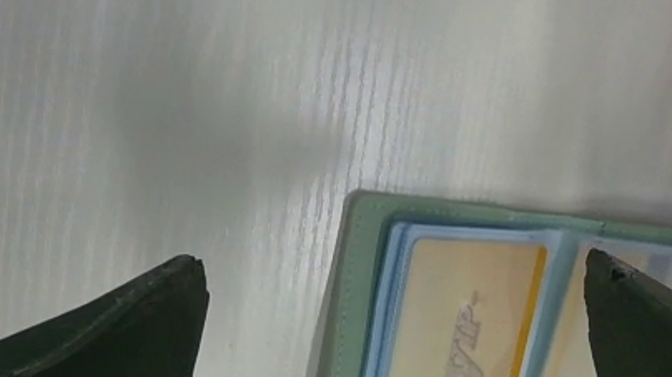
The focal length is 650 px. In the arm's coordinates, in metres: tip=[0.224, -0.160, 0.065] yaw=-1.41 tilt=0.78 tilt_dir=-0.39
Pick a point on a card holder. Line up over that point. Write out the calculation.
Card holder: at (454, 372)
Going straight down, the gripper lands at: (312, 214)
Gap right in the picture ≈ 0.046 m
Gap up in the picture ≈ -0.060 m
Picture right, in the arm's axes = (cos(yaw), sin(yaw)) = (cos(-1.41), sin(-1.41)) = (0.160, -0.987)
Picture up, in the arm's axes = (-sin(yaw), cos(yaw)) = (0.987, 0.160)
Move = gap right × picture right + gap up × picture up = 0.046 × (0.160, -0.987) + (-0.060) × (0.987, 0.160) = (-0.052, -0.055) m
New position = tip + move = (0.224, -0.160) + (-0.052, -0.055) = (0.172, -0.215) m
Distance to move = √((-0.052)² + (-0.055)²) = 0.076 m
Lined up already (within 0.02 m)? 0.076 ≥ 0.02, so no
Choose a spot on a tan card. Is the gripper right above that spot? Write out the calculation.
Tan card: at (469, 301)
Going straight down, the gripper lands at: (312, 214)
Gap right in the picture ≈ 0.052 m
Gap up in the picture ≈ -0.035 m
Picture right, in the arm's axes = (cos(yaw), sin(yaw)) = (cos(-1.41), sin(-1.41)) = (0.160, -0.987)
Picture up, in the arm's axes = (-sin(yaw), cos(yaw)) = (0.987, 0.160)
Move = gap right × picture right + gap up × picture up = 0.052 × (0.160, -0.987) + (-0.035) × (0.987, 0.160) = (-0.026, -0.057) m
New position = tip + move = (0.224, -0.160) + (-0.026, -0.057) = (0.198, -0.217) m
Distance to move = √((-0.026)² + (-0.057)²) = 0.063 m
Lined up (within 0.02 m)? 0.063 ≥ 0.02, so no
